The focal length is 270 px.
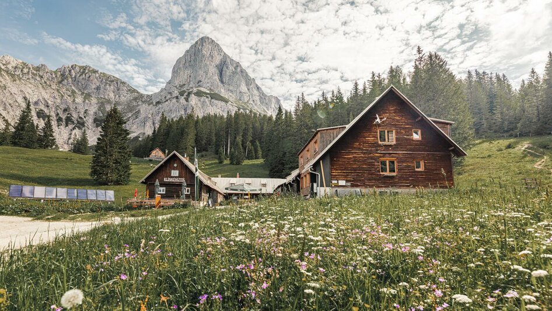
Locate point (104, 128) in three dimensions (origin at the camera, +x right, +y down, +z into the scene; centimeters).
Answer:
(-3602, -569, 5697)

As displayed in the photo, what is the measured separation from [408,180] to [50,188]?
40.5 metres

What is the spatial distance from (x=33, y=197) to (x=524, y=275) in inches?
1654

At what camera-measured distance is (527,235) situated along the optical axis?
15.2ft

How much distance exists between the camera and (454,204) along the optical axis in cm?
861

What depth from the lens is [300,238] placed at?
5.10 meters

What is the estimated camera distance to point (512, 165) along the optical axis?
142 ft

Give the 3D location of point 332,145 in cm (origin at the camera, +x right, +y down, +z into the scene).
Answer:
(526, -89, 2514)

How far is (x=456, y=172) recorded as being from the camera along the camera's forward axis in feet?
156

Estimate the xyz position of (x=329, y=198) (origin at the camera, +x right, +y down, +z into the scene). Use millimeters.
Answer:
(2523, 2027, 12844)

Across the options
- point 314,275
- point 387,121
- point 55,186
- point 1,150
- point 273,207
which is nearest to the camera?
point 314,275

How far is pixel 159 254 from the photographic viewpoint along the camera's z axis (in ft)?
14.0

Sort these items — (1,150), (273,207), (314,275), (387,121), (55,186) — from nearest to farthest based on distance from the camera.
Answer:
(314,275)
(273,207)
(387,121)
(55,186)
(1,150)

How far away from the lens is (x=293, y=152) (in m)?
66.9

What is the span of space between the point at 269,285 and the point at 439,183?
26061 millimetres

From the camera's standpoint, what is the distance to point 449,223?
19.9 feet

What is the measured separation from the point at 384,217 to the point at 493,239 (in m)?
2.82

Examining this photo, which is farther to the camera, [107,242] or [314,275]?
[107,242]

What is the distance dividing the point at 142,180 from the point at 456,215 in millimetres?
44568

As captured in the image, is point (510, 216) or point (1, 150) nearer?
point (510, 216)

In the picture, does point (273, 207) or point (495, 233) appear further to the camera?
point (273, 207)

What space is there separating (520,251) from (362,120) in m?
22.6

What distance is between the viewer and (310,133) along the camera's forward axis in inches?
2677
